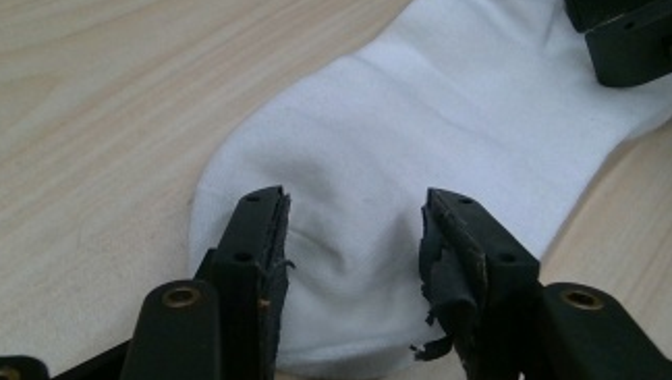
- Depth estimate for the point at column 505, row 38, please.
- approx. 16.6 centimeters
- what's the real distance the point at column 629, row 306 to the point at column 529, row 283
- approx. 7.6 centimeters
- From the camera, how far is the point at column 32, row 57?
- approx. 13.4 centimeters
- What's the camera depth reading for the point at column 529, row 283?
- approx. 6.9 centimeters
- Please report the distance between the lens and the point at column 629, row 306.
- approx. 12.4 centimeters
- Looking at this photo, what's the depth of the point at column 148, row 173?
- approx. 12.0 centimeters
- In this image, which is closer: the point at column 266, row 65 or the point at column 247, row 169?
- the point at column 247, row 169
- what is distance between the point at column 266, row 65 and the point at column 32, row 57
- approx. 7.1 centimeters
